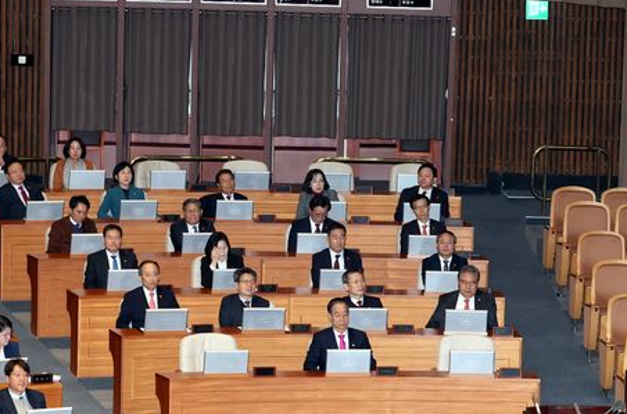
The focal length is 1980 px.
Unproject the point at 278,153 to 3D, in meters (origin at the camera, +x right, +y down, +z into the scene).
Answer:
(-0.40, -0.61, 22.16)

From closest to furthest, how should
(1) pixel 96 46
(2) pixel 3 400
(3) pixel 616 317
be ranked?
(2) pixel 3 400 < (3) pixel 616 317 < (1) pixel 96 46

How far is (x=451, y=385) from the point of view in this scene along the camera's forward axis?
1434cm

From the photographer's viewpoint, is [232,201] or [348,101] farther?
[348,101]

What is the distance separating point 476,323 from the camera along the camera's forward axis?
15.1 m

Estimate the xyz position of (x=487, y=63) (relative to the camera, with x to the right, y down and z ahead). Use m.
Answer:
(1.94, -1.61, 22.04)

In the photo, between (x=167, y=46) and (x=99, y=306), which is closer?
(x=99, y=306)

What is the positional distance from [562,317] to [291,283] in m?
2.42

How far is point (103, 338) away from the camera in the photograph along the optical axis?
15936 millimetres

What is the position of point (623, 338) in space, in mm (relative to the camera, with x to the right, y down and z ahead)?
(2427, 1031, 15536)

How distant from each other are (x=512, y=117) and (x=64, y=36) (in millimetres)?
5067

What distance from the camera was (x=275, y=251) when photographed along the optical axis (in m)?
17.8

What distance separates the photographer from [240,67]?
72.1ft

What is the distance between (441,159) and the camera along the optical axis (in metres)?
22.1

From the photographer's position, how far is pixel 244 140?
22.2 meters

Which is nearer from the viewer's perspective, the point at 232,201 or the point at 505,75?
the point at 232,201

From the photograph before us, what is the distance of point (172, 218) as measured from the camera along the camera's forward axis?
18190 millimetres

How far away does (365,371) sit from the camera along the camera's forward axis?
567 inches

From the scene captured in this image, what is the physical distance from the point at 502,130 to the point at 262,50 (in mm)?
2829

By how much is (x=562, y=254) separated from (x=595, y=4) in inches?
176

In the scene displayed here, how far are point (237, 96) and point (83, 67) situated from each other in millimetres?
1734

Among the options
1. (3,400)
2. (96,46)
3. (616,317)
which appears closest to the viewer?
(3,400)

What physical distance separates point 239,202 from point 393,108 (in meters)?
4.37
